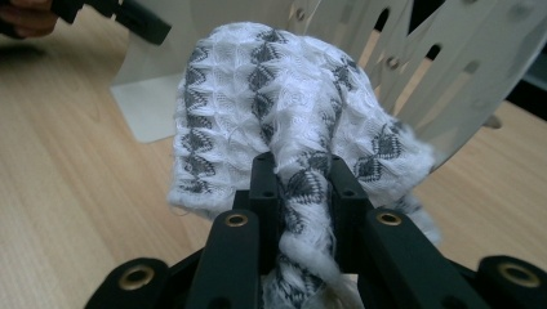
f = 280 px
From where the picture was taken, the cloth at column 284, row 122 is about 0.09 m away.
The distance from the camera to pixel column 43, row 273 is 0.16 m.
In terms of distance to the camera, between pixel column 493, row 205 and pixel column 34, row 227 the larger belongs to pixel column 493, row 205.
